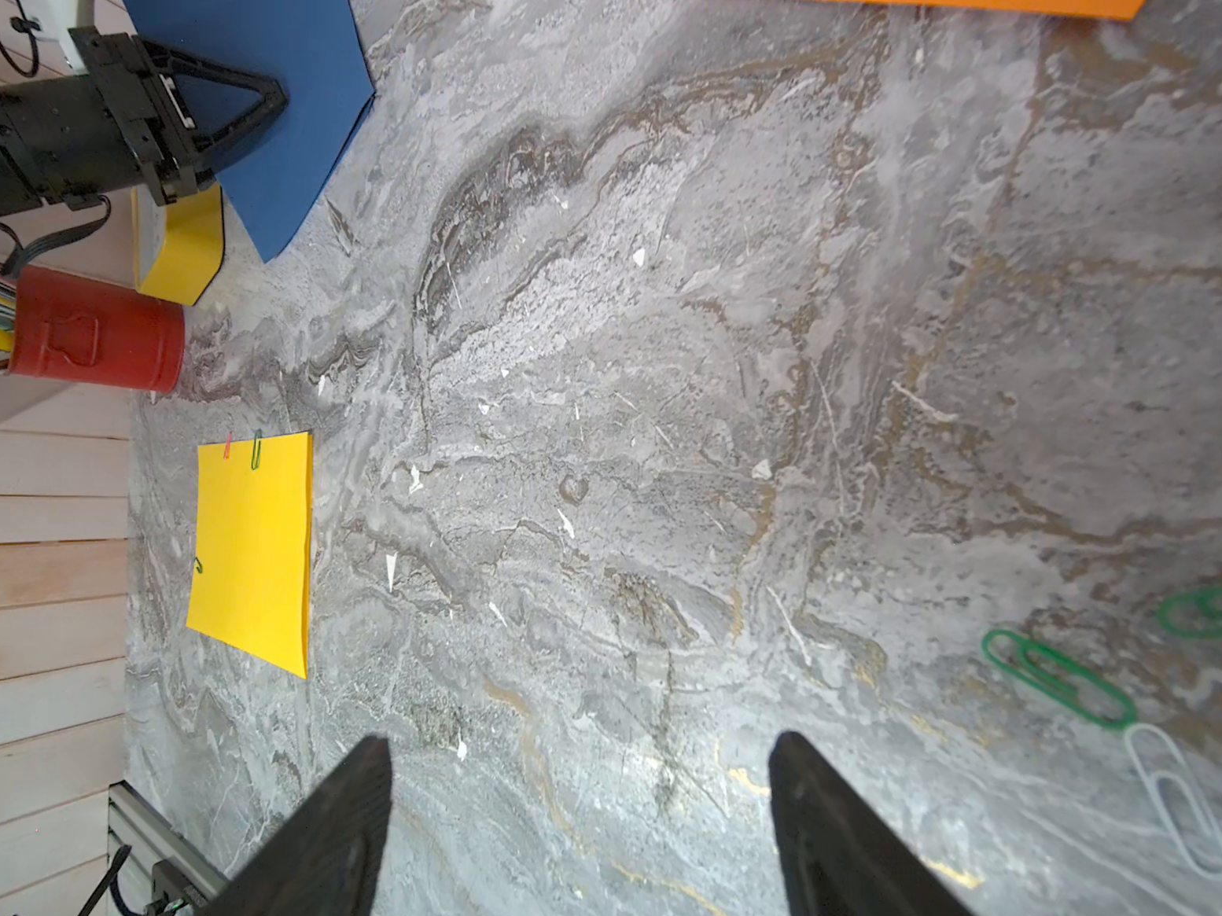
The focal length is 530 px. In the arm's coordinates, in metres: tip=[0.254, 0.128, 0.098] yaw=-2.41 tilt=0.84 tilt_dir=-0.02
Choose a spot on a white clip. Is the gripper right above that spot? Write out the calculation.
White clip: at (1183, 778)
Spot straight below the gripper: (766, 658)
Offset right in the picture ≈ 0.087 m
Offset up in the picture ≈ -0.008 m
Picture right, in the arm's axes = (cos(yaw), sin(yaw)) = (cos(-2.41), sin(-2.41)) = (-0.744, -0.668)
Picture up, in the arm's axes = (-sin(yaw), cos(yaw)) = (0.668, -0.744)
Move = offset right · picture right + offset up · picture up = 0.087 · (-0.744, -0.668) + (-0.008) · (0.668, -0.744) = (-0.070, -0.052) m
Goal = tip + move = (0.254, 0.128) + (-0.070, -0.052) = (0.184, 0.076) m
Length of the move = √((-0.070)² + (-0.052)²) = 0.087 m
Lined up (within 0.02 m)? 0.087 ≥ 0.02, so no
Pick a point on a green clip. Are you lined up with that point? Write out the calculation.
Green clip: at (1031, 673)
Spot straight below the gripper: (766, 658)
Offset right in the picture ≈ 0.063 m
Offset up in the picture ≈ 0.008 m (as if seen from straight overhead; perspective puts the point's pixel below the landing spot)
Picture right, in the arm's axes = (cos(yaw), sin(yaw)) = (cos(-2.41), sin(-2.41)) = (-0.744, -0.668)
Picture up, in the arm's axes = (-sin(yaw), cos(yaw)) = (0.668, -0.744)
Move = offset right · picture right + offset up · picture up = 0.063 · (-0.744, -0.668) + 0.008 · (0.668, -0.744) = (-0.042, -0.048) m
Goal = tip + move = (0.254, 0.128) + (-0.042, -0.048) = (0.212, 0.080) m
Length of the move = √((-0.042)² + (-0.048)²) = 0.064 m
Lined up (within 0.02 m)? 0.064 ≥ 0.02, so no
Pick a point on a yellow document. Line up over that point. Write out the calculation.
Yellow document: at (249, 594)
Spot straight below the gripper: (766, 658)
Offset right in the picture ≈ -0.393 m
Offset up in the picture ≈ -0.022 m (as if seen from straight overhead; perspective puts the point's pixel above the landing spot)
Picture right, in the arm's axes = (cos(yaw), sin(yaw)) = (cos(-2.41), sin(-2.41)) = (-0.744, -0.668)
Picture up, in the arm's axes = (-sin(yaw), cos(yaw)) = (0.668, -0.744)
Move = offset right · picture right + offset up · picture up = -0.393 · (-0.744, -0.668) + (-0.022) · (0.668, -0.744) = (0.278, 0.279) m
Goal = tip + move = (0.254, 0.128) + (0.278, 0.279) = (0.532, 0.407) m
Length of the move = √(0.278² + 0.279²) = 0.394 m
Lined up before moving (within 0.02 m)? 0.394 ≥ 0.02, so no
